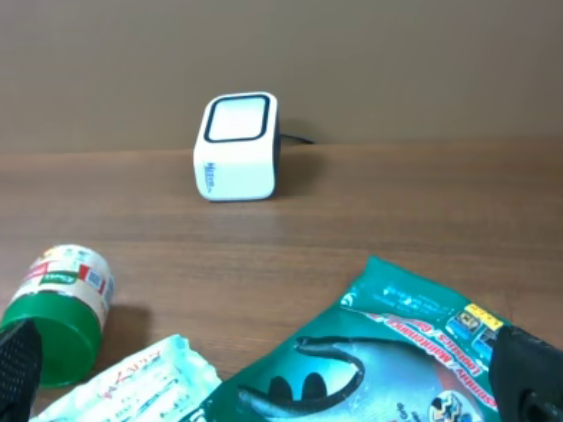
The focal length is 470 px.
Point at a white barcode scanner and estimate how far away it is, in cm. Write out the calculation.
Position in the image: (237, 148)
Endpoints: (195, 146), (278, 146)
Apparent size = 278 - 195 = 83 px
Physical size ~ 9.3 cm
Distance = focal length * physical size / apparent size = 470 * 9.3 / 83 = 52.7 cm
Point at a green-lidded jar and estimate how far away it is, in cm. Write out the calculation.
Position in the image: (62, 298)
Endpoints: (16, 292), (101, 335)
Apparent size = sqrt((101 - 16)**2 + (335 - 292)**2) = 95 px
Physical size ~ 6.4 cm
Distance = focal length * physical size / apparent size = 470 * 6.4 / 95 = 31.7 cm
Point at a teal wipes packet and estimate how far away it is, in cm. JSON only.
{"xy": [377, 372], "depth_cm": 26.4}
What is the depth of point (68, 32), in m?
0.633
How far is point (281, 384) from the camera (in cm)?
26.2
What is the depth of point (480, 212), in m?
0.440
